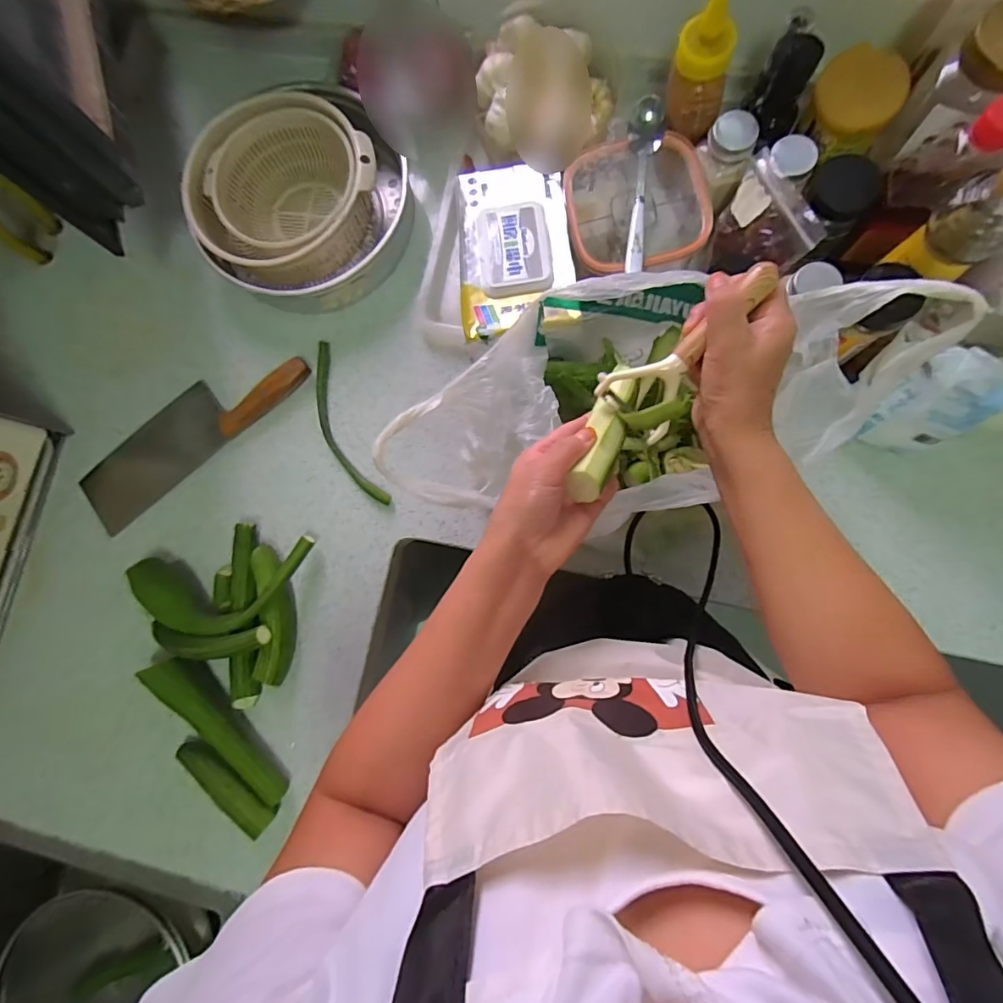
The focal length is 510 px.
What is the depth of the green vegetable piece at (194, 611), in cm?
57.7
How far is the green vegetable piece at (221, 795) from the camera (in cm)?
55.2
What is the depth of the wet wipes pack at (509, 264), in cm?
51.9
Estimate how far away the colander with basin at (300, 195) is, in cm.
60.0
